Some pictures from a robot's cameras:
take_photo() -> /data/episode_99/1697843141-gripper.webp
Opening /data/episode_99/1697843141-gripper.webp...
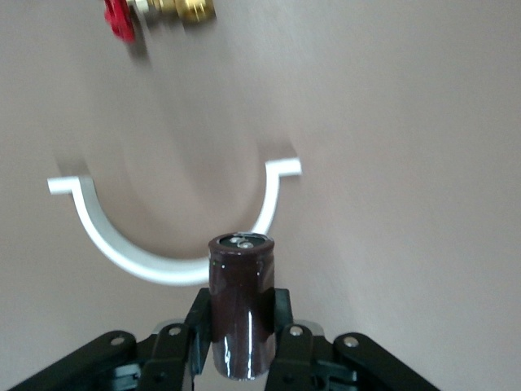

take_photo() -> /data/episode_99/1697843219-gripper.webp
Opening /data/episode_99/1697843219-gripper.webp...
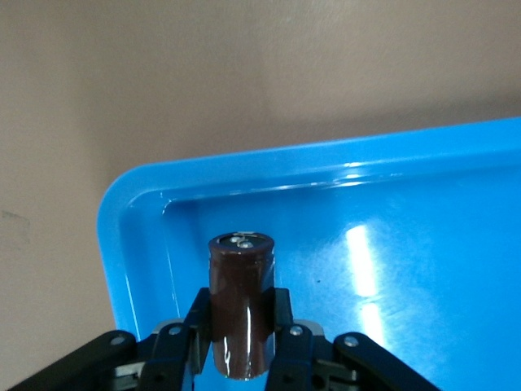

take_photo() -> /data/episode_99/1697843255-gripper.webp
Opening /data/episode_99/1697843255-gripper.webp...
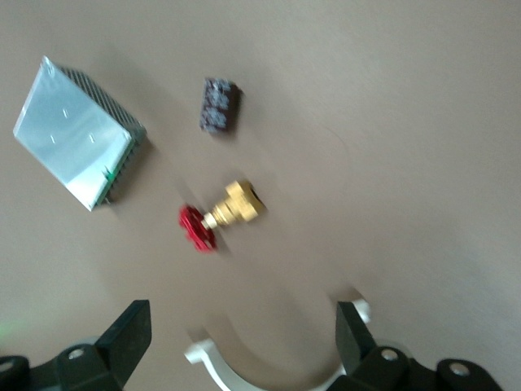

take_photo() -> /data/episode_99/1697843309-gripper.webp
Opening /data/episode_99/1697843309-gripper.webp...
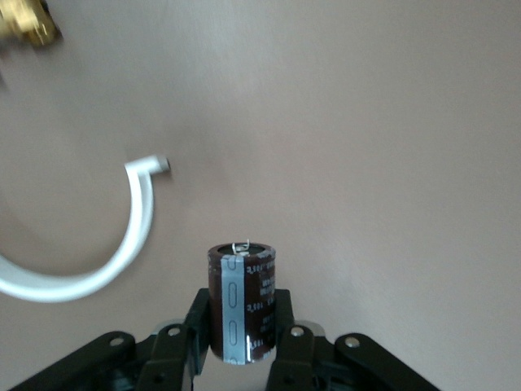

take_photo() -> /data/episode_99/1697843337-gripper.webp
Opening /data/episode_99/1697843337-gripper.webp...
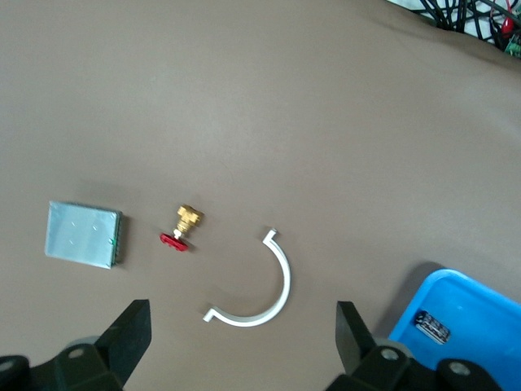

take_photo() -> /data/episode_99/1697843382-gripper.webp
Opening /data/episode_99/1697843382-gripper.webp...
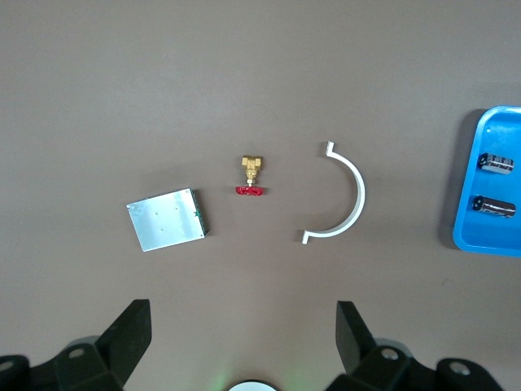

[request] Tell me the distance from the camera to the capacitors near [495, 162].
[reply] 21.5 inches
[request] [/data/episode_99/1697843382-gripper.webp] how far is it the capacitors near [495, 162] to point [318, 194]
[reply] 12.3 inches
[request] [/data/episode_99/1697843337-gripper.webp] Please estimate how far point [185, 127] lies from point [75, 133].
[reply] 8.6 inches
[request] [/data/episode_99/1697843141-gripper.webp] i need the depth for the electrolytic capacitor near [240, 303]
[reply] 5.3 inches
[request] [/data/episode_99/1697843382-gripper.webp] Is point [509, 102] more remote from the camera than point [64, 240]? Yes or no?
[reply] no
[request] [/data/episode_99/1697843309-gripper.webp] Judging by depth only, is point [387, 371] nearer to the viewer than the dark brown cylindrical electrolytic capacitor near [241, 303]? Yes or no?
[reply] yes
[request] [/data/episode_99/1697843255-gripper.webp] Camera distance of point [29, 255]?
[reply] 16.7 inches
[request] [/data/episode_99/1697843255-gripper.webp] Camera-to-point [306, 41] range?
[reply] 11.0 inches
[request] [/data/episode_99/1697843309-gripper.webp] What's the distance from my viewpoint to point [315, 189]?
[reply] 10.6 inches
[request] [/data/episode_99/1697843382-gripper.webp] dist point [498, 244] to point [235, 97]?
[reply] 22.5 inches
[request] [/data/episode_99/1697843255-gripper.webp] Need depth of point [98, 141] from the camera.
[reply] 12.4 inches
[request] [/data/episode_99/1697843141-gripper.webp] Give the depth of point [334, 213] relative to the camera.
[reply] 10.4 inches
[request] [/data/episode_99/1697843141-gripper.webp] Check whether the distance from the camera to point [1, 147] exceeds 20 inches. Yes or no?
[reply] no
